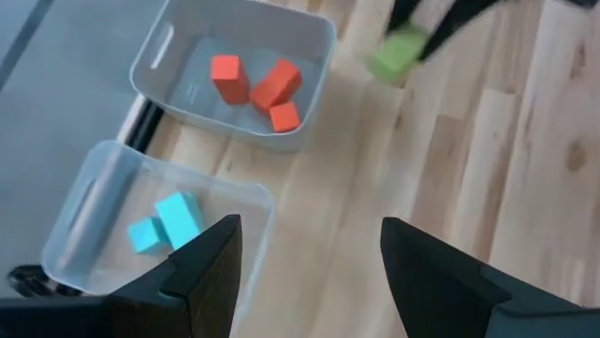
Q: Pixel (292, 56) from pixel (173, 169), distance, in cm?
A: approx. 20.1 cm
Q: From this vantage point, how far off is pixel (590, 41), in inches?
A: approx. 16.5 in
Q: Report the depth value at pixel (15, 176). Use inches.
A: approx. 52.6 in
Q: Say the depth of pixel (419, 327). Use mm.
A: approx. 84 mm
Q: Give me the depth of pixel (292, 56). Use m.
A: approx. 0.437 m
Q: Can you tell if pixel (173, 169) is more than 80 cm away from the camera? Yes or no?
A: no
